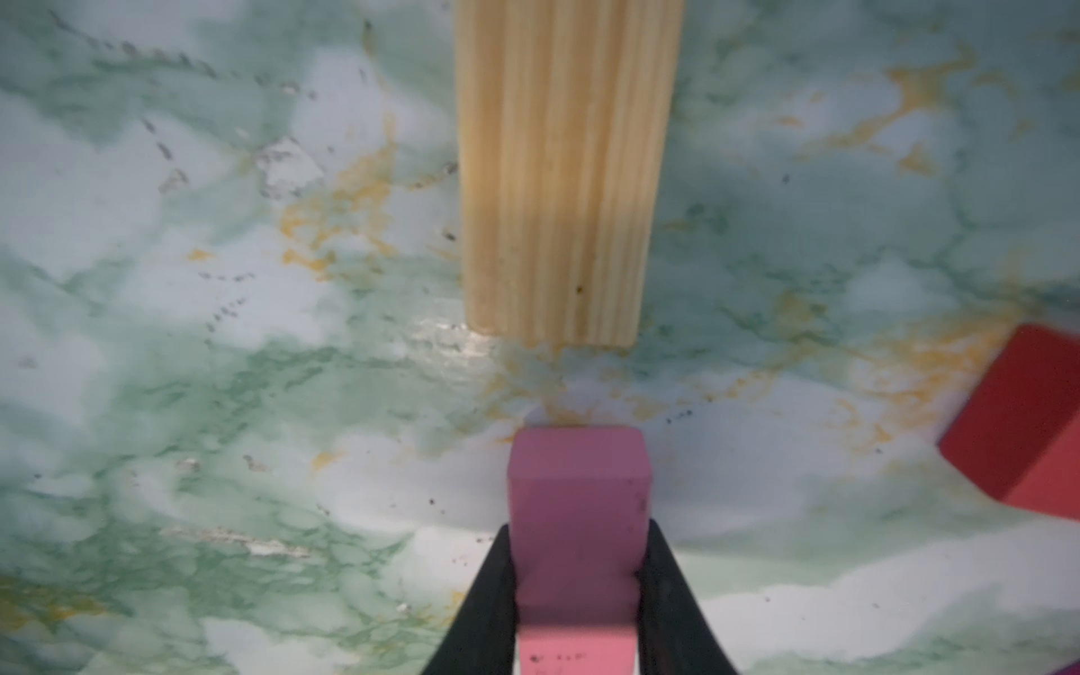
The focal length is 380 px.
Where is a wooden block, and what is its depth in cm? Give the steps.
Location: (561, 175)
Edge pixels: (459, 173), (659, 173)
Size in the image = 659 − 459 = 200 px
Actual size ≈ 2.9 cm
Distance = focal length × actual size ÷ size in the image = 380 × 2.9 ÷ 200 = 5.5 cm
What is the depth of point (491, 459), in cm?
9.1
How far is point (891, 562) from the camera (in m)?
0.10
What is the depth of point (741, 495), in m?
0.09
